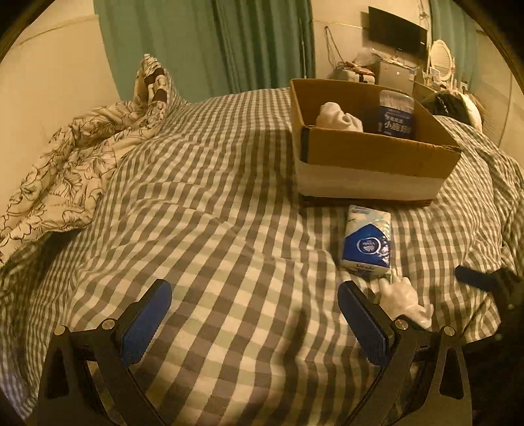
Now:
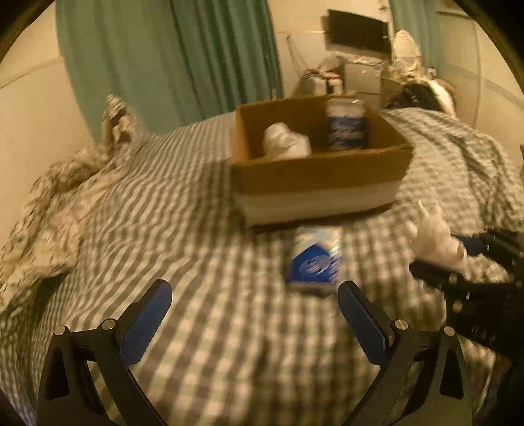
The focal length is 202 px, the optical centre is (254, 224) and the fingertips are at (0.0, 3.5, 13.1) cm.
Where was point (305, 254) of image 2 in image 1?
[359, 233]
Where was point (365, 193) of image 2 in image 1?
[412, 184]
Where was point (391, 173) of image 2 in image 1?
[439, 170]
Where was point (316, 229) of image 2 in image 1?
[369, 211]
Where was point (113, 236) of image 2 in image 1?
[143, 191]
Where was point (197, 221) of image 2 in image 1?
[242, 186]
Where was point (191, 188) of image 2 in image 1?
[232, 153]
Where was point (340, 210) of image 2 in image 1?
[387, 197]
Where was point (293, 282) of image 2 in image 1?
[346, 260]
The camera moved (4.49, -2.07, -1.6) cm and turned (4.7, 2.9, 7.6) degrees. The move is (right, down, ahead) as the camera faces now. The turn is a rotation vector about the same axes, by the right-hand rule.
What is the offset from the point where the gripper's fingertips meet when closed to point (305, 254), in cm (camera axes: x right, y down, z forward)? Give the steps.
In image 1: (359, 233)
Lens distortion: too large to triangulate
Depth by eye ≈ 20.8 cm
Right of the camera ≈ 5.5 cm
Down from the camera ≈ 3.2 cm
Offset = (right, down, depth) − fingertips = (5.5, 3.2, 20.8) − (0.0, 3.5, 13.1) = (5.5, -0.3, 7.7) cm
Between the fingers? no
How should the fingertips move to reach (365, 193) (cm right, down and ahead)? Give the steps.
In image 1: (412, 184)
Lens distortion: too large to triangulate
Depth by eye ≈ 21.1 cm
Right of the camera ≈ 13.2 cm
Down from the camera ≈ -3.7 cm
Offset = (right, down, depth) − fingertips = (13.2, -3.7, 21.1) − (0.0, 3.5, 13.1) = (13.2, -7.2, 8.0) cm
Between the fingers? no
